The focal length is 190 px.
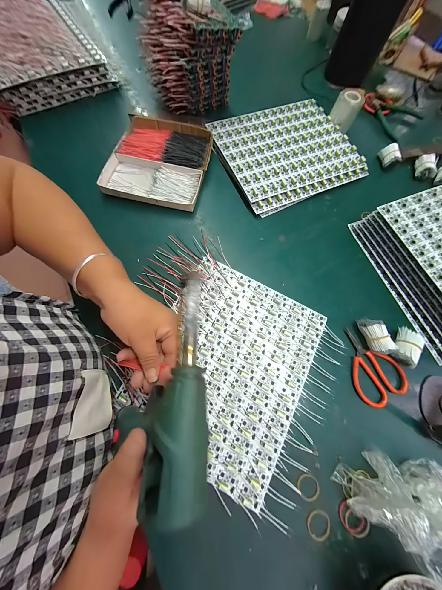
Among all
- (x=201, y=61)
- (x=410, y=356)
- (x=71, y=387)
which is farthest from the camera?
(x=201, y=61)

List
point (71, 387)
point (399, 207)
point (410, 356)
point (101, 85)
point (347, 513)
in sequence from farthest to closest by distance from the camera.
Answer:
point (101, 85) → point (399, 207) → point (410, 356) → point (347, 513) → point (71, 387)

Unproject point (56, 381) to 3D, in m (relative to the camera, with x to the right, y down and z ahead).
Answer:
(-0.145, 0.076, 0.166)

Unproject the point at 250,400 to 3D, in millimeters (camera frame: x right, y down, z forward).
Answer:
(44, 157, 280)

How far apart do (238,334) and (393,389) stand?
25.1cm

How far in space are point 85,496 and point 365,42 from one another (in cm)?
95.0

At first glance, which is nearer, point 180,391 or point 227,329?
point 180,391

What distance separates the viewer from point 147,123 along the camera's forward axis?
42.1 centimetres

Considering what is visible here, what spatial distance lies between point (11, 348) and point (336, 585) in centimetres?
43.8

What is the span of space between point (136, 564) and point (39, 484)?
65.9 centimetres

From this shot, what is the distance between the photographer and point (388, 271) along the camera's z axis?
34.6 cm

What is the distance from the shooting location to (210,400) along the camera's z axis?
10.91 inches

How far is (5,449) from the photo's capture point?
5.01 inches

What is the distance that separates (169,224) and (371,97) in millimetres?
635

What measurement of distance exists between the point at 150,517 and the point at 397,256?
454 millimetres

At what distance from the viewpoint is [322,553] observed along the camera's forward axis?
0.232 meters

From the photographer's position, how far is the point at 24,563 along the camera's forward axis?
4.87 inches

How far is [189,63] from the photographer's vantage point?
1.173 ft

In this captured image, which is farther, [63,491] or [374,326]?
[374,326]

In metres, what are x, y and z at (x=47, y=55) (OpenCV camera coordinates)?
(-0.378, -0.523, 0.411)

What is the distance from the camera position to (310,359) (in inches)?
11.90

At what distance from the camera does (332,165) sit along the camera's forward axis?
0.401 metres

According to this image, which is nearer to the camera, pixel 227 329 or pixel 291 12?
pixel 227 329
